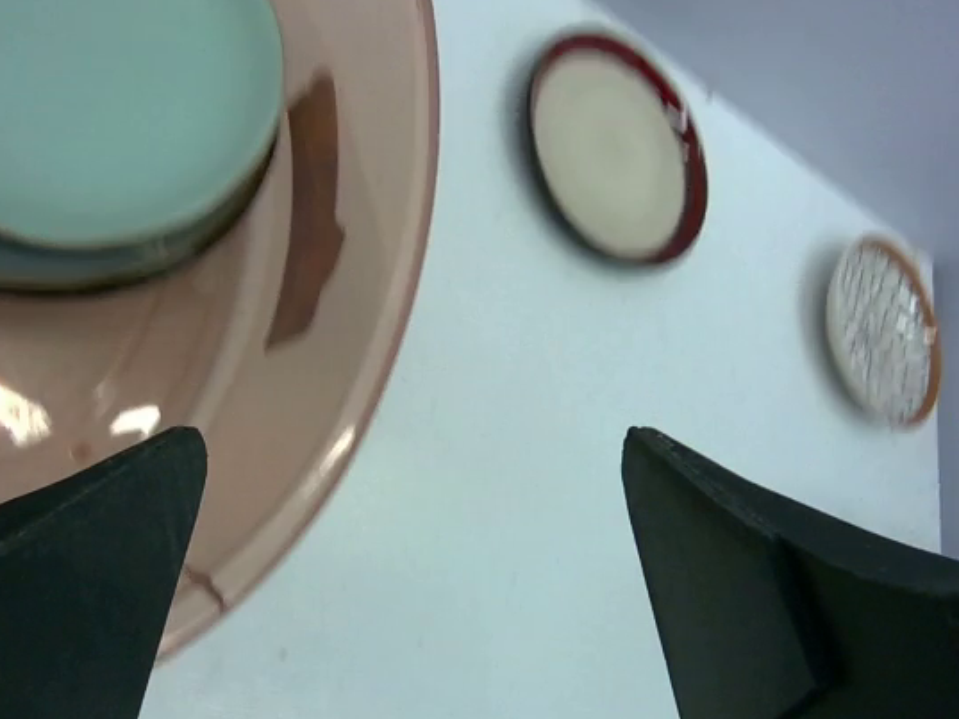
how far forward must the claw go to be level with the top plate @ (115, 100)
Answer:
20.6 cm
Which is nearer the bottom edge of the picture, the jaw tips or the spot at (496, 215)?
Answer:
The jaw tips
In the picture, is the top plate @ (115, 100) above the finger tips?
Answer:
Yes
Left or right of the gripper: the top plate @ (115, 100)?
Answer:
Left
